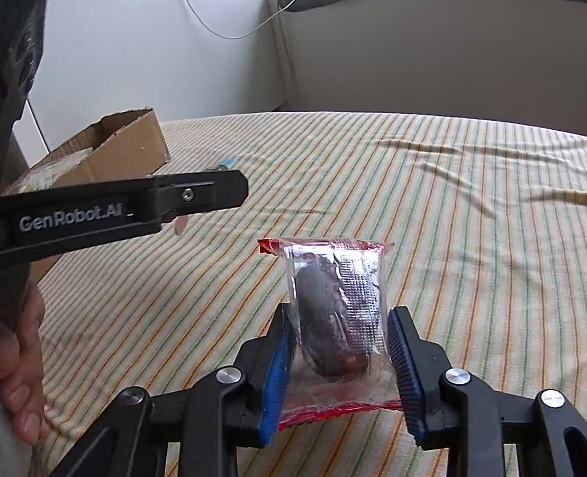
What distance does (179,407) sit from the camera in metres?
0.073

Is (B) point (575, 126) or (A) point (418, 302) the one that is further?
(B) point (575, 126)

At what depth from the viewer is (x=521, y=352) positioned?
110mm

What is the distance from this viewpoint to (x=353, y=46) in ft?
2.156

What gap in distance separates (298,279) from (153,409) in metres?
0.060

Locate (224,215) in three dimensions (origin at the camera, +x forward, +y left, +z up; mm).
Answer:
(241, 52, 17)

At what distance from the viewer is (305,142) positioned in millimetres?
305

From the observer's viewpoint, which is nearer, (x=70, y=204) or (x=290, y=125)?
(x=70, y=204)

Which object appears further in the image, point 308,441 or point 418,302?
point 418,302

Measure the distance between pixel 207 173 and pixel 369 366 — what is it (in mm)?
107

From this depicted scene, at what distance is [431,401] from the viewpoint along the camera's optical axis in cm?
6.7

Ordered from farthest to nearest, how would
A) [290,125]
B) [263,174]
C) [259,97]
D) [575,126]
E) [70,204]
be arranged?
[259,97]
[575,126]
[290,125]
[263,174]
[70,204]

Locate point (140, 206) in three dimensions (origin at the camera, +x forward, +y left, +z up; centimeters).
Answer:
(9.4, 4.8, 1.0)

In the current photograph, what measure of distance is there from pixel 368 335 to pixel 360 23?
740 mm

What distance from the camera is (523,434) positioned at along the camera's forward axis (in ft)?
0.178

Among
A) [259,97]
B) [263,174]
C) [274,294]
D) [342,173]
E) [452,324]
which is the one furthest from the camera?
[259,97]

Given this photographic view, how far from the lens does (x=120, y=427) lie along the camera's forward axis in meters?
0.059

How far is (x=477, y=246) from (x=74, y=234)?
18.6cm

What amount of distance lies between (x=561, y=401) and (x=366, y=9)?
30.22 inches

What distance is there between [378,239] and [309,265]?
0.307ft

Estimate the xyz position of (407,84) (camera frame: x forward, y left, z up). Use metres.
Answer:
(0.654, -0.252, 0.354)

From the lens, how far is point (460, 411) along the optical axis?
0.205ft

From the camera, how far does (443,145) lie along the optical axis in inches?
10.00
